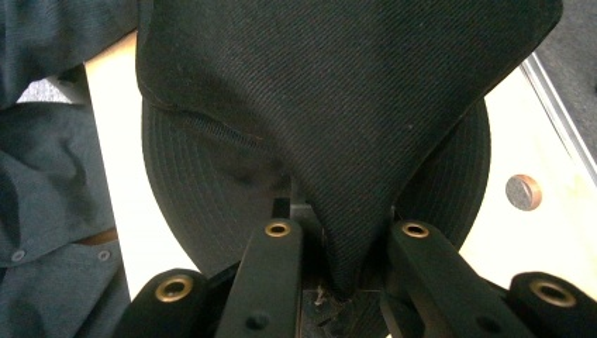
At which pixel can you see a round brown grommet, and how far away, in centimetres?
<524, 192>, 40.8 cm

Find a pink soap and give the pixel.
I can't tell, because I don't see any pink soap.

